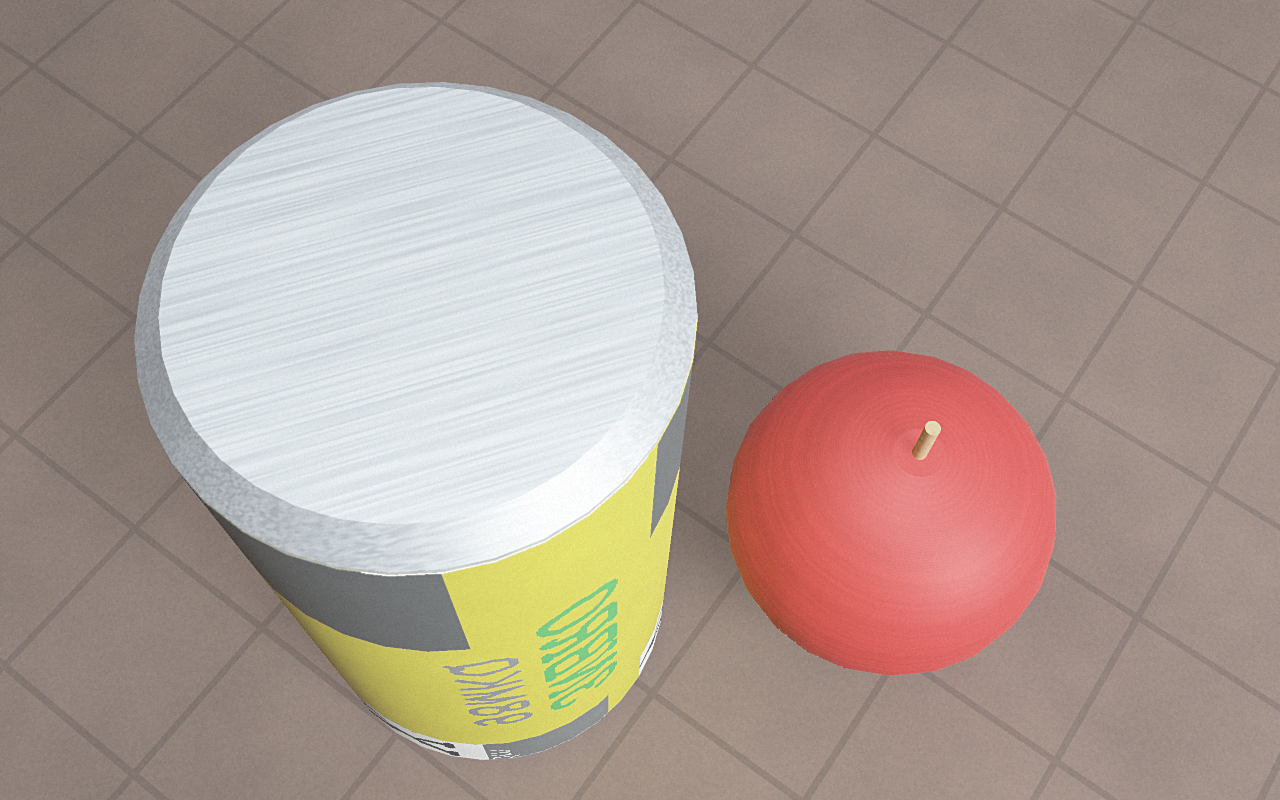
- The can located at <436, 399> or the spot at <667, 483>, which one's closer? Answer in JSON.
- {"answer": "can located at <436, 399>"}
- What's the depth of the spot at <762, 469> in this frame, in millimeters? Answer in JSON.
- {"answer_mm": 226}
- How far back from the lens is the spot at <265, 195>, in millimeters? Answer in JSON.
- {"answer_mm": 155}
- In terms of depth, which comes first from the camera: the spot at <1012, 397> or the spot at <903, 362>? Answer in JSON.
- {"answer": "spot at <903, 362>"}
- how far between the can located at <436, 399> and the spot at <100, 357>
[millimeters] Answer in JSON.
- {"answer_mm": 167}
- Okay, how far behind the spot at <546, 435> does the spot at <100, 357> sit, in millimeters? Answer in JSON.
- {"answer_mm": 139}
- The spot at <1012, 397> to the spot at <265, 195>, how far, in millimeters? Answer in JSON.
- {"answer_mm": 180}
